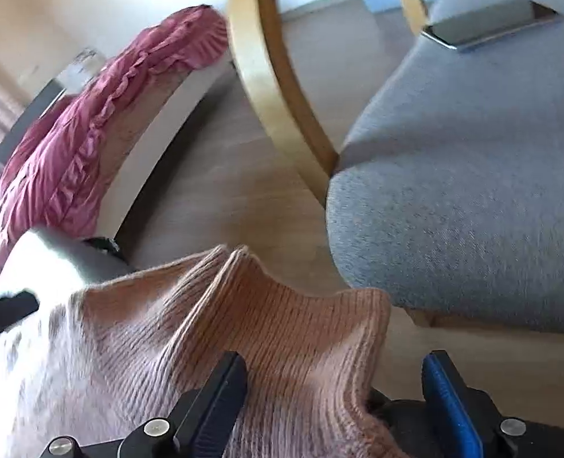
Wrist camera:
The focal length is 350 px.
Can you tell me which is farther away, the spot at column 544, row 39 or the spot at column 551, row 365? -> The spot at column 551, row 365.
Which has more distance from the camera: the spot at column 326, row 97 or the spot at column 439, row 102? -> The spot at column 326, row 97.
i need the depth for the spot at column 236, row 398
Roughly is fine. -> About 10 cm.
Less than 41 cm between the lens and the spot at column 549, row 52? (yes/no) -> Yes.
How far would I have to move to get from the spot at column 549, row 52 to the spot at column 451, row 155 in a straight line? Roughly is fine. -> About 18 cm.
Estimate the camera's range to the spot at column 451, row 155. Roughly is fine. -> About 25 cm.
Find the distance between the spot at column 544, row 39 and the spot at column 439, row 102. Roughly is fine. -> About 16 cm.
